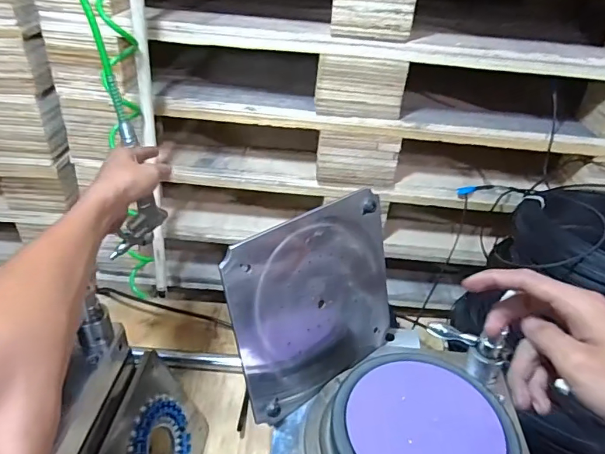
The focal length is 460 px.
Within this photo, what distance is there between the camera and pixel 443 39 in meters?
0.699

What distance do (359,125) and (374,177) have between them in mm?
104

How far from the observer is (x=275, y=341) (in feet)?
1.255

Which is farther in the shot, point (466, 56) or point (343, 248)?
point (466, 56)

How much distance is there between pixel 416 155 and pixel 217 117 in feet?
1.360

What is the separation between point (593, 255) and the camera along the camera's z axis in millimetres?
562

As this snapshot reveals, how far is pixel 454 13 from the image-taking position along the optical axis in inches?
38.92

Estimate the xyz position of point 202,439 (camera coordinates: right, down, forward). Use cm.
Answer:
(-13.7, 29.3, 63.3)

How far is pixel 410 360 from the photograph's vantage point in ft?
1.415

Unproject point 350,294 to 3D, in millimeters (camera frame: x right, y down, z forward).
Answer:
(46, 64, 434)

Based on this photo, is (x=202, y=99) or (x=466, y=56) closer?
(x=466, y=56)

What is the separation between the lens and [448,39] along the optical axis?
703mm

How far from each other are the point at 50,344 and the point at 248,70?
845mm

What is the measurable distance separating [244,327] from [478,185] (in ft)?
2.091

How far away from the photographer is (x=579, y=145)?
2.516ft

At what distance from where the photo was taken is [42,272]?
0.307 meters

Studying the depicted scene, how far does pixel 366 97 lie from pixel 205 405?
0.538 metres

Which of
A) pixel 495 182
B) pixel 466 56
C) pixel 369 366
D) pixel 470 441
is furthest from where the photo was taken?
pixel 495 182

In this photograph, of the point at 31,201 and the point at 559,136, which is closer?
the point at 559,136

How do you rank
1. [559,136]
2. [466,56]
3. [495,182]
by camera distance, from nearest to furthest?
[466,56], [559,136], [495,182]

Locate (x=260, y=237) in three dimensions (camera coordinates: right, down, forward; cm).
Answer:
(-3.2, 0.8, 35.5)

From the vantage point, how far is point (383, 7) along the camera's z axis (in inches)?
25.91

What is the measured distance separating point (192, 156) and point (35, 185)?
31.7 centimetres
